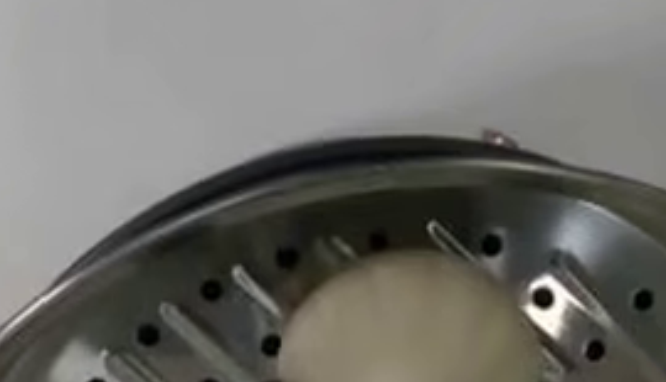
**Would you say the spot at pixel (556, 341) lies more than 14 inches from where the camera is? Answer yes or no.**
No.

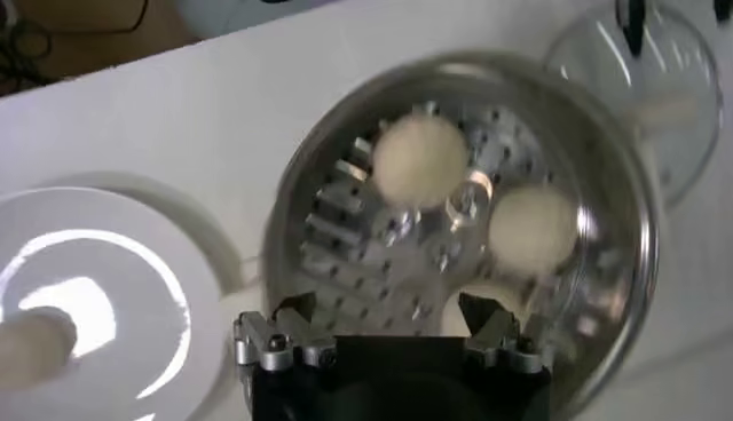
**Would you say the tray at pixel (378, 247) lies more than 7 inches from where the camera is? Answer yes or no.**
Yes.

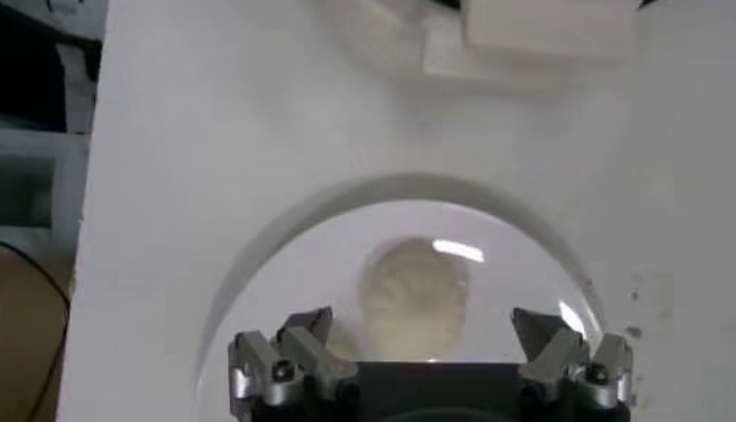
**Would you say the bun at pixel (415, 295) lies more than 30 inches from where the camera is? Answer yes or no.**
No.

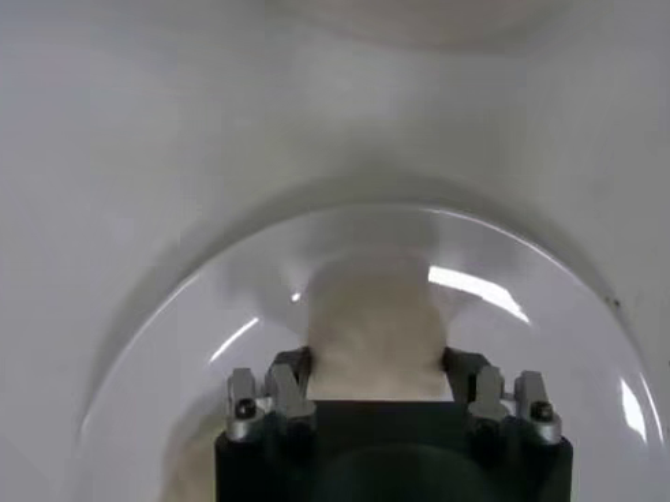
**Would you say the spot at pixel (51, 382) lies more than 23 inches from where the camera is? Answer yes or no.**
No.

